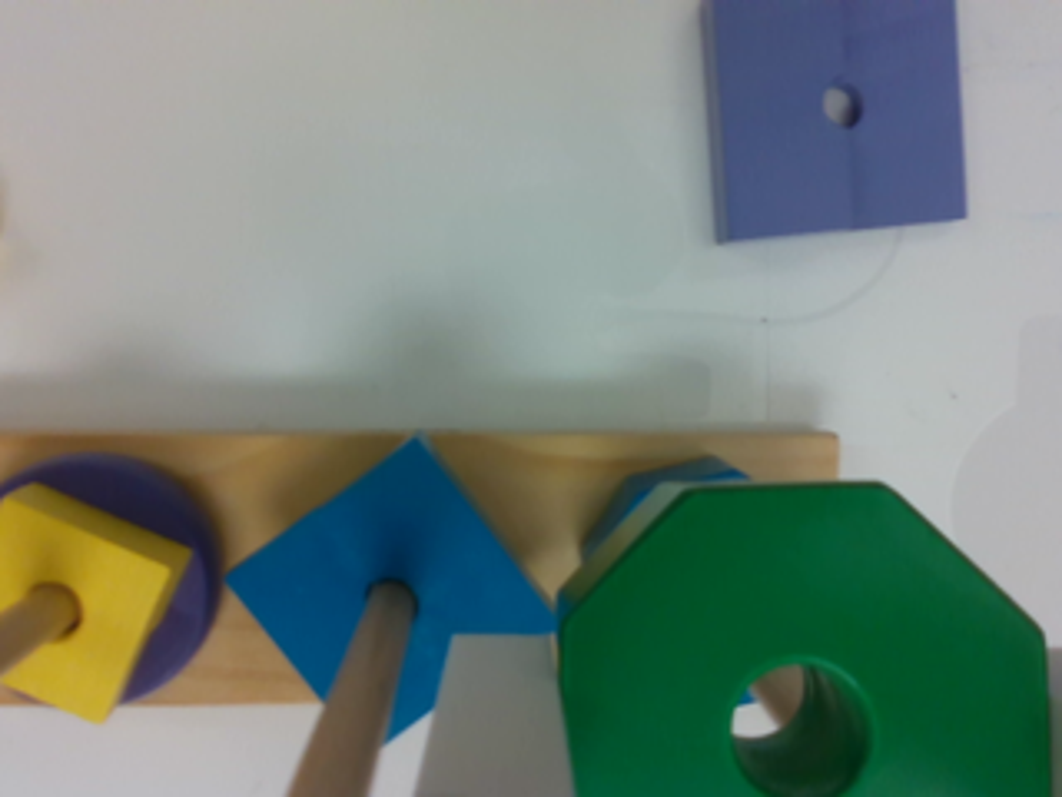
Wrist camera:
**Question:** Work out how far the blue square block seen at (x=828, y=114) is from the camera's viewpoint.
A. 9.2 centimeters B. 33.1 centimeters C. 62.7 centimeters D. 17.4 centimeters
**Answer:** B.

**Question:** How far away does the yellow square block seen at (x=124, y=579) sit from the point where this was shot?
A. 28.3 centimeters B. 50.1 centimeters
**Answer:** A.

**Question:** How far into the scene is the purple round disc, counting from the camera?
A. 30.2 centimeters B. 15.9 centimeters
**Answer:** A.

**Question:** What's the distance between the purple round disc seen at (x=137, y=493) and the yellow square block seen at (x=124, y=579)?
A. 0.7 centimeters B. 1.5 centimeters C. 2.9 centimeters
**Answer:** C.

